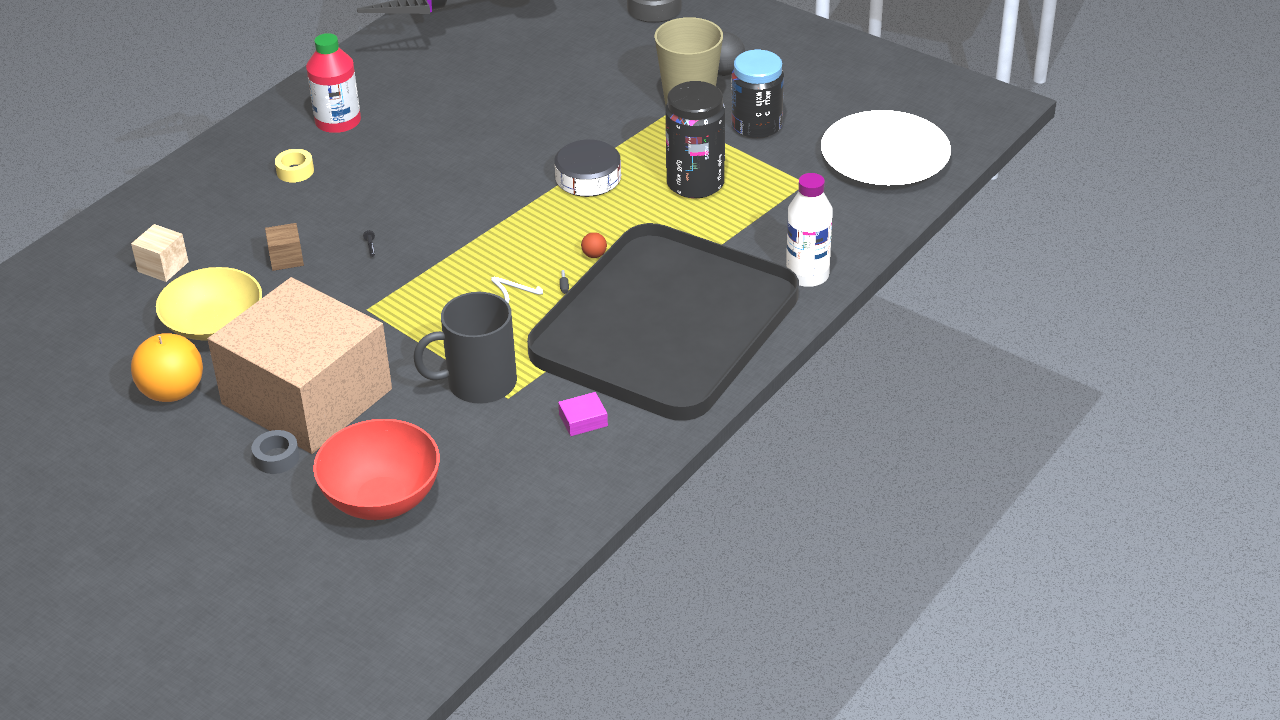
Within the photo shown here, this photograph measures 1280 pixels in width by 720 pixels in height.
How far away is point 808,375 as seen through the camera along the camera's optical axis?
11.892 ft

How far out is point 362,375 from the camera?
7.235ft

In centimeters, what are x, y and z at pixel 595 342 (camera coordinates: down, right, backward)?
(-2.0, -5.2, -231.2)

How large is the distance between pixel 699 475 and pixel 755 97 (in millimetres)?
1023

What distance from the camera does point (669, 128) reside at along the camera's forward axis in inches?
97.11

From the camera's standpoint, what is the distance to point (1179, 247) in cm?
388.2

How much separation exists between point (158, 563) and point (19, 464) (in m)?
0.236

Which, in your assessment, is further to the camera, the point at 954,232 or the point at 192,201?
the point at 954,232

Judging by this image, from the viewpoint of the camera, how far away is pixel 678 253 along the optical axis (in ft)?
7.984

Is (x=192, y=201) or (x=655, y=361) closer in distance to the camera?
(x=655, y=361)

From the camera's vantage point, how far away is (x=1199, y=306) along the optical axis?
3747mm

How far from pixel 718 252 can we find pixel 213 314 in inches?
24.12

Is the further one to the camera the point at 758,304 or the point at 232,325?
the point at 758,304

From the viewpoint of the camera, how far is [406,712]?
1914 mm

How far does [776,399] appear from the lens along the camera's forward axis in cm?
357.8

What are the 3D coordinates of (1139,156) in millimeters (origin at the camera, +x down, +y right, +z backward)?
(-422, 1036, -4111)

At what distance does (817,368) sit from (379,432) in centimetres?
160.5
